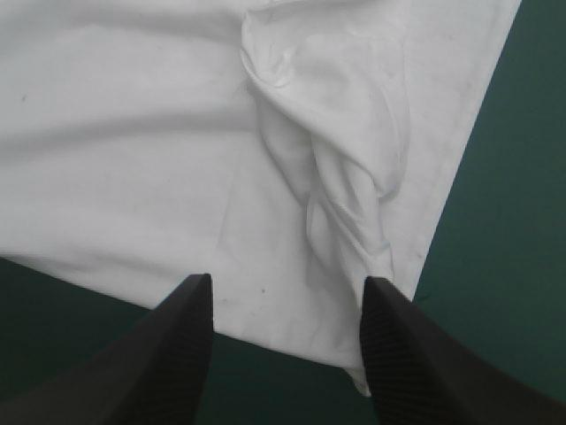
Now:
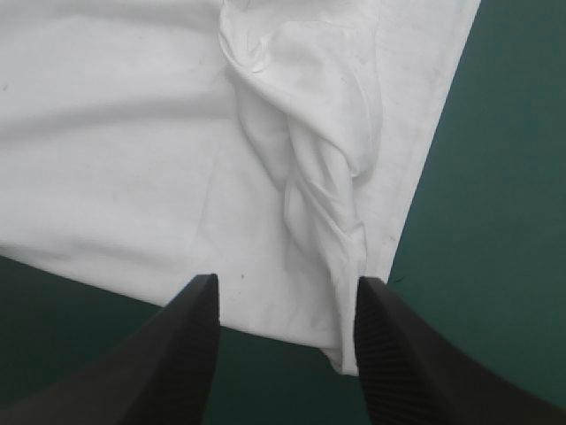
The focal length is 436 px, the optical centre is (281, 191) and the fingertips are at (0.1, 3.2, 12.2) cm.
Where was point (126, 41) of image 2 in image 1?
[143, 51]
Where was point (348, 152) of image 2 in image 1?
[374, 172]
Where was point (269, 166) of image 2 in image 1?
[291, 181]
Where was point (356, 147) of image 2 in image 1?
[383, 167]
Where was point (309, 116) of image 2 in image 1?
[334, 133]
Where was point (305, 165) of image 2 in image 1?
[329, 184]
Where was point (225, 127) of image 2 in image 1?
[246, 141]
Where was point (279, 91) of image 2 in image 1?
[303, 108]
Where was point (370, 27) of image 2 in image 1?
[398, 38]
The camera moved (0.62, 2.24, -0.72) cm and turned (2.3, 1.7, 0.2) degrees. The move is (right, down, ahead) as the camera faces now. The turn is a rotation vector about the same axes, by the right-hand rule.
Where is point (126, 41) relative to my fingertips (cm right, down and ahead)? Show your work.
Same point in image 1: (143, 51)
Lens distortion: small
Corrected for the turn = (143, 51) rotated by (-2.3, -1.7, -0.2) degrees = (130, 69)
Shift in y = 69 − 41 = 28 px
Pixels from centre = 69 − 191 = -122 px
Depth = (focal length × move down − pixels from centre × move ahead) / shift = (436 × 2.24 − (-122) × (-0.72)) / 28 = (976.64 − 87.84) / 28 = 888.8 / 28 = 31.7 cm
Right of the camera = (x − centre x) × depth / focal length = (126 − 281) × 31.7 / 436 = -11.3 cm
Down from the camera = (y − centre y) × depth / focal length = (41 − 191) × 31.7 / 436 = -10.9 cm
Offset = (right, down, depth) − fingertips = (-11.3, -10.9, 31.7) − (0.1, 3.2, 12.2) = (-11.4, -14.1, 19.5) cm
Between the fingers? no
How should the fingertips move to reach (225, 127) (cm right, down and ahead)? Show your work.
Same point in image 1: (246, 141)
Lens distortion: small
Corrected for the turn = (246, 141) rotated by (-2.3, -1.7, -0.2) degrees = (233, 159)
Shift in y = 159 − 127 = 32 px
Pixels from centre = 159 − 191 = -32 px
Depth = (focal length × move down − pixels from centre × move ahead) / shift = (436 × 2.24 − (-32) × (-0.72)) / 32 = (976.64 − 23.04) / 32 = 953.6 / 32 = 29.8 cm
Right of the camera = (x − centre x) × depth / focal length = (225 − 281) × 29.8 / 436 = -3.8 cm
Down from the camera = (y − centre y) × depth / focal length = (127 − 191) × 29.8 / 436 = -4.4 cm
Offset = (right, down, depth) − fingertips = (-3.8, -4.4, 29.8) − (0.1, 3.2, 12.2) = (-3.9, -7.6, 17.6) cm
Between the fingers? no
